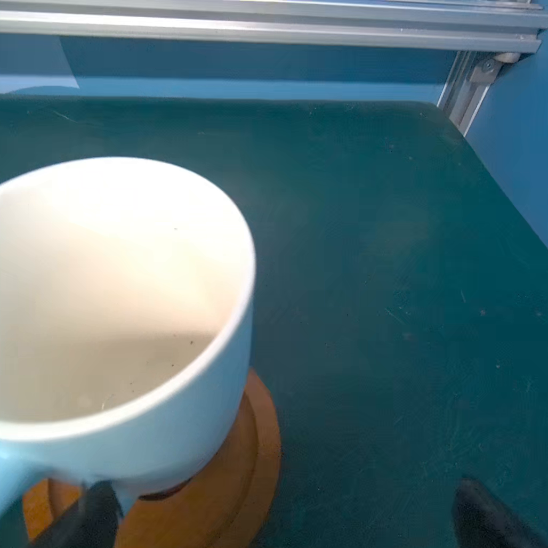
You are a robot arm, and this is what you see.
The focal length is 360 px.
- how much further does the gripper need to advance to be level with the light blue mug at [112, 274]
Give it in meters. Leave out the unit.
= 0.049
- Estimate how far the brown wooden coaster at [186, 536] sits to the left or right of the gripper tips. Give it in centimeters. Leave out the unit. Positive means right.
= -3.5
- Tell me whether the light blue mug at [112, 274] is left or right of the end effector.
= left
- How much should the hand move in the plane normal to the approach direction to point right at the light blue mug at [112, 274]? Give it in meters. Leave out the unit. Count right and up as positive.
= [-0.053, 0.040]
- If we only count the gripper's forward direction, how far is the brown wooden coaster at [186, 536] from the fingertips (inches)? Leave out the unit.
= 1.1
